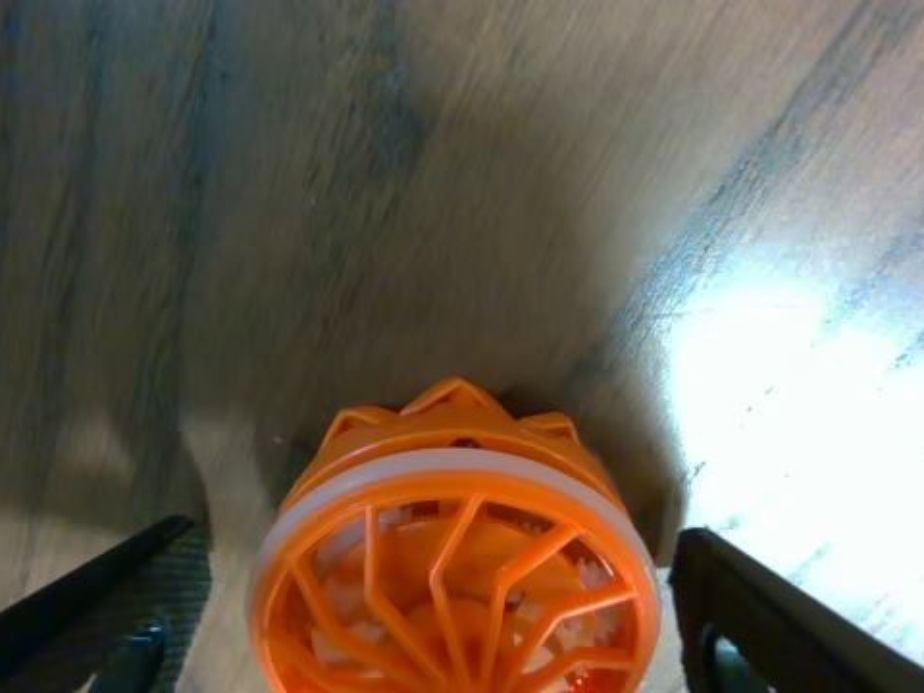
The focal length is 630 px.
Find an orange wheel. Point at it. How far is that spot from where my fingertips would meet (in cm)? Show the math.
Where the fingertips would meet: pixel (433, 573), depth ≈ 9.5 cm
Orange wheel: pixel (455, 576), depth ≈ 7.3 cm
Ahead = object depth - fingertip depth = 7.3 - 9.5 = -2.2 cm
Right of the fingertips ≈ 0.3 cm
Down from the fingertips ≈ -0.8 cm
Straight-line distance = √(ahead² + right² + down²) = √((-2.2)² + 0.3² + (-0.8)²) = 2.4 cm
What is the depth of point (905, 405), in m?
0.088
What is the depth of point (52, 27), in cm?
7.2
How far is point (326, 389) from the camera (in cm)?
8.9
